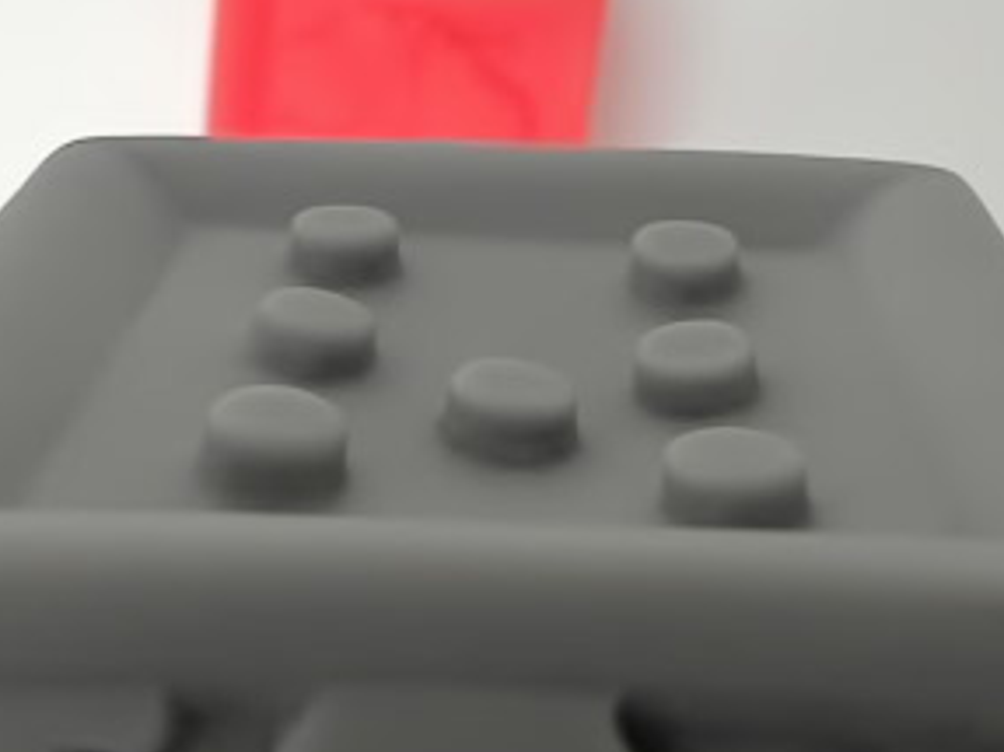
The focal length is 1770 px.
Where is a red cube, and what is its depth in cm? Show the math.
Location: (390, 22)
Edges: (217, 9), (601, 18)
Span in the image = sqrt((601 - 217)^2 + (18 - 9)^2) = 384 px
True span: about 5.3 cm
Distance = focal length * true span / span in the image = 1770 * 5.3 / 384 = 24.4 cm
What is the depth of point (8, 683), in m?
0.070
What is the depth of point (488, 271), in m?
0.097
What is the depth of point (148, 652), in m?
0.069
